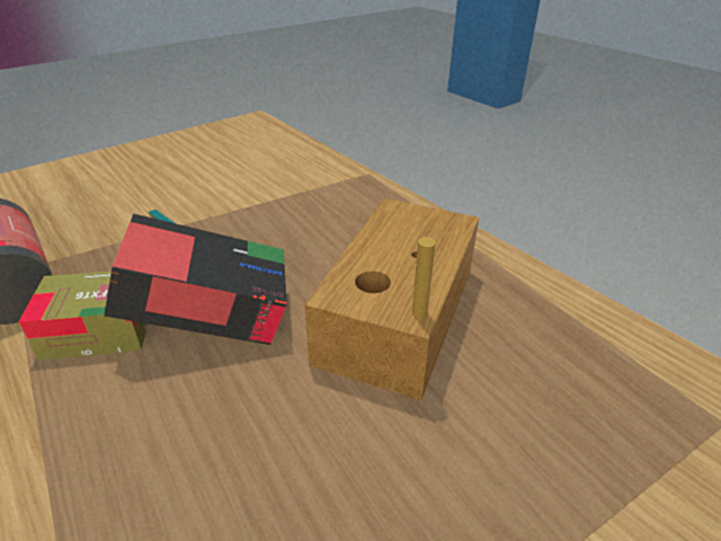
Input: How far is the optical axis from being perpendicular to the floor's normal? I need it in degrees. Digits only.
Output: 37
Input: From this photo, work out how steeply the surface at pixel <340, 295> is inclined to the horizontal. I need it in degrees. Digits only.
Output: 0
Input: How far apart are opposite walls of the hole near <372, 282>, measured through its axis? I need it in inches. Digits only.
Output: 1.0
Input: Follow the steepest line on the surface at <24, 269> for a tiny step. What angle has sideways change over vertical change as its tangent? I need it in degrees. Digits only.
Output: 0
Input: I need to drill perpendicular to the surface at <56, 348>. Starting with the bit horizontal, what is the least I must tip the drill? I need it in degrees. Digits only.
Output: 0
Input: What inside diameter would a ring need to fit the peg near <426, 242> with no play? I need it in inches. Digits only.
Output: 0.4
